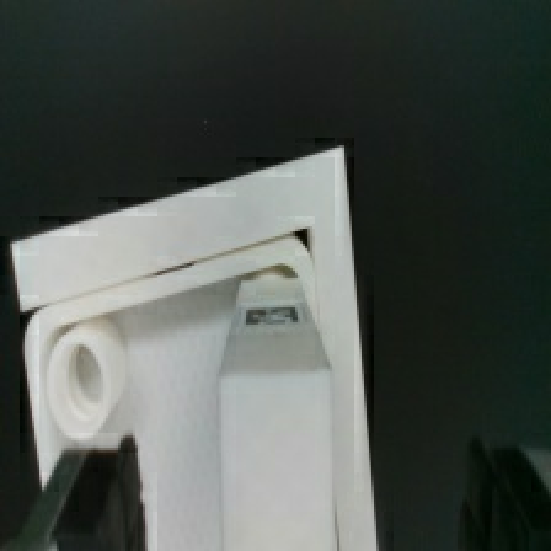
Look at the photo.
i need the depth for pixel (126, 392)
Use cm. 22.9 cm.
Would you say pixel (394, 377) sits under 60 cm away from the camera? Yes.
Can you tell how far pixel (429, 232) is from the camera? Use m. 0.232 m.
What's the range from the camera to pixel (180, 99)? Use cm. 22.4 cm.
